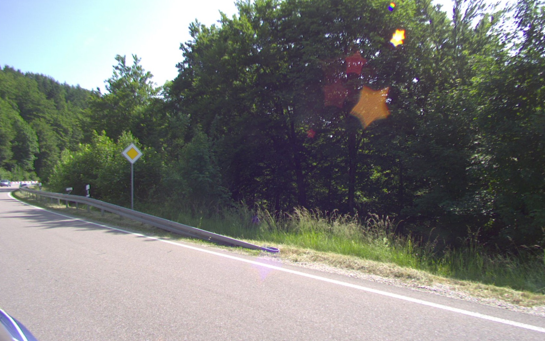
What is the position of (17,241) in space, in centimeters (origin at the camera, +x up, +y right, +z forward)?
(-170, -626, 814)

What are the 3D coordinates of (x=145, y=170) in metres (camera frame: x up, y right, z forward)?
(0.03, -7.23, 18.76)

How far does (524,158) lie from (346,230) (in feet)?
30.1

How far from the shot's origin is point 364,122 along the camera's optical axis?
635 inches

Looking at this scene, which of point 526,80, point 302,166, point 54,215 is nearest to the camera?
point 526,80

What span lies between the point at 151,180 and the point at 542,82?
685 inches

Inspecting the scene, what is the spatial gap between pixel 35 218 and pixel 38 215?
1.90 metres

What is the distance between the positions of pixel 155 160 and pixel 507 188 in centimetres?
1676

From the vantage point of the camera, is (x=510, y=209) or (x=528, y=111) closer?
(x=528, y=111)

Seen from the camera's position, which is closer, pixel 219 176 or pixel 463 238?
pixel 463 238

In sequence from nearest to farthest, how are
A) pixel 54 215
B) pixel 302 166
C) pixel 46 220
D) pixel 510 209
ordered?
1. pixel 510 209
2. pixel 46 220
3. pixel 54 215
4. pixel 302 166

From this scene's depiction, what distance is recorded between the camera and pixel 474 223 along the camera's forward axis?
12771 mm

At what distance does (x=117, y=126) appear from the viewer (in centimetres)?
5312

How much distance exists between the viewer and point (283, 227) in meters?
26.9

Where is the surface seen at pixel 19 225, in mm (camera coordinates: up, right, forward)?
(-1810, -8498, 11151)

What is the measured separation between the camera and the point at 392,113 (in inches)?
614

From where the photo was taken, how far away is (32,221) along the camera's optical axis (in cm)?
1266

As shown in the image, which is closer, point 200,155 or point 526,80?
point 526,80

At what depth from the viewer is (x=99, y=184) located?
21506 mm

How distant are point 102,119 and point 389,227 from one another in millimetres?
53790

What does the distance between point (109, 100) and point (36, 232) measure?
47451mm

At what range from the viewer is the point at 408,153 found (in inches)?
573

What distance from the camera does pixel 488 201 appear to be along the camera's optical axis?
35.2 ft
